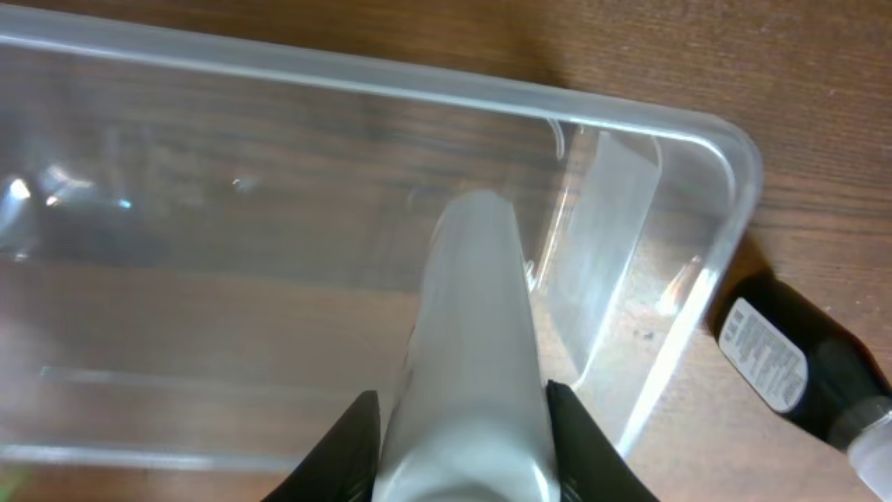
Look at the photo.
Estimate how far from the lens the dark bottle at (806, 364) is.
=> Roughly 19.9 cm from the viewpoint.
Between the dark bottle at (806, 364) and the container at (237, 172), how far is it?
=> It's about 26.9 cm.
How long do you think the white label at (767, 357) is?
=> Best guess, 5.2 cm.
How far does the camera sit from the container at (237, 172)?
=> It's 20.5 cm away.
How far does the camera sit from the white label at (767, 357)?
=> I'd estimate 21.8 cm.
